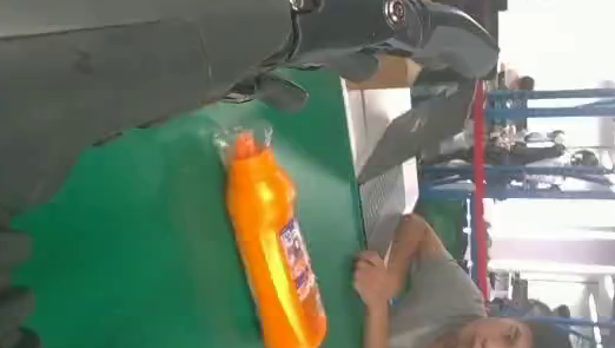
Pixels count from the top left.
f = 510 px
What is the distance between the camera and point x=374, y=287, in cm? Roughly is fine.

Roughly 92 cm

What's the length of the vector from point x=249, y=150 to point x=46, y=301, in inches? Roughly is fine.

Roughly 9 in

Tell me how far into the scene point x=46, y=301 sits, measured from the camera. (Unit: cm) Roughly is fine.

Roughly 34 cm

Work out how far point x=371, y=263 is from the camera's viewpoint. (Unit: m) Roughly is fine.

Roughly 0.92 m

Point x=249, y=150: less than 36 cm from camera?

No

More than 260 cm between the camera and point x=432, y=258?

No

